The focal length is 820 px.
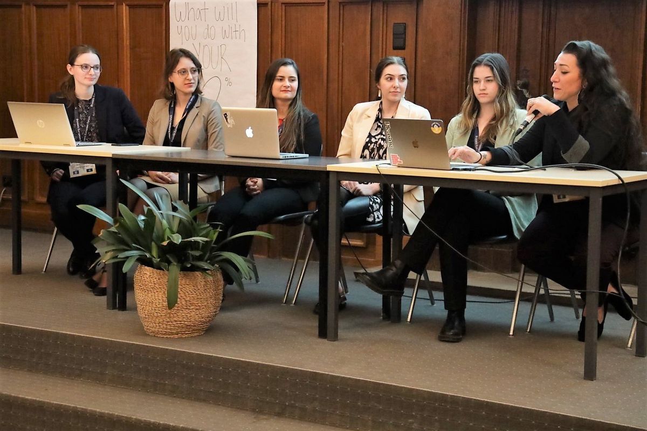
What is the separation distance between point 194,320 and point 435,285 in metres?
1.57

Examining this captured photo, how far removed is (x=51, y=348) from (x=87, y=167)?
1.29 m

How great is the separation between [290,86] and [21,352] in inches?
72.3

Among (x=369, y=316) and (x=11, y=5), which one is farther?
(x=11, y=5)

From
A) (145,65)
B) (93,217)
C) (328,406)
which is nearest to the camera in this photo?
(328,406)

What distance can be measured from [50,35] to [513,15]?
11.1 ft

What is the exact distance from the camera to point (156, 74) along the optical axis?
5.67 metres

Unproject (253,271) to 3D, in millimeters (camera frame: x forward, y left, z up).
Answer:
(4012, 345, -273)

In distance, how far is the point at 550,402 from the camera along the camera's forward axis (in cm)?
269

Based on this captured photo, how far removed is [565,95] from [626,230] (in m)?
0.62

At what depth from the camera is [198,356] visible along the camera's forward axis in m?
3.21

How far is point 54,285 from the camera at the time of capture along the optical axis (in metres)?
4.43

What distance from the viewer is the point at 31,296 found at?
4180 millimetres

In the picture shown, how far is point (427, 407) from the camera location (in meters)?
2.79

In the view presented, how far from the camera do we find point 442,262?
3.51 meters

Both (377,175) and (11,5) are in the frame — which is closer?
(377,175)

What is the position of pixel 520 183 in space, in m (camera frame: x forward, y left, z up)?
(2.92, -0.70, 0.11)

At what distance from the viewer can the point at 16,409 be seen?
324 cm

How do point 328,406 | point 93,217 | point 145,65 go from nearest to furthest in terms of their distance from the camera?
point 328,406 → point 93,217 → point 145,65

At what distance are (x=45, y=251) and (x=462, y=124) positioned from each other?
295cm

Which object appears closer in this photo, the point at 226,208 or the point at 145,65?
the point at 226,208

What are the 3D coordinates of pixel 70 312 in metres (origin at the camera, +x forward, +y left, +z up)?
(3.87, 1.20, -0.46)

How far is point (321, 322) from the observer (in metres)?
3.46
